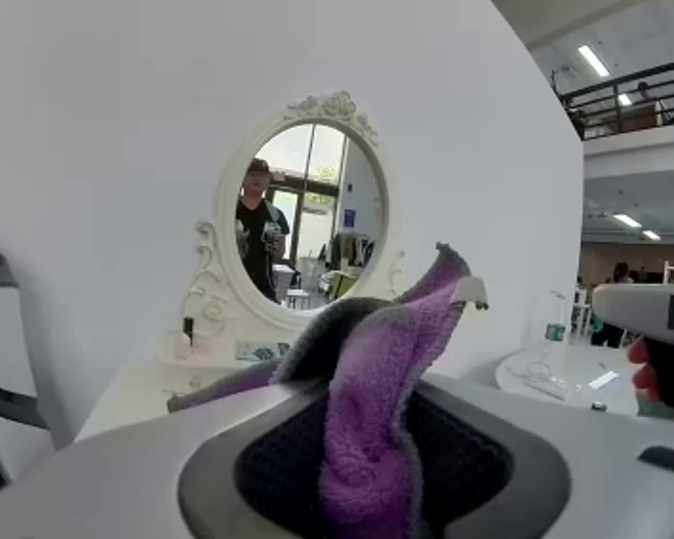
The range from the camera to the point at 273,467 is 75 mm.
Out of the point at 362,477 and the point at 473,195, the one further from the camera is the point at 473,195.
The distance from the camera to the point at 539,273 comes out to 1289 mm.
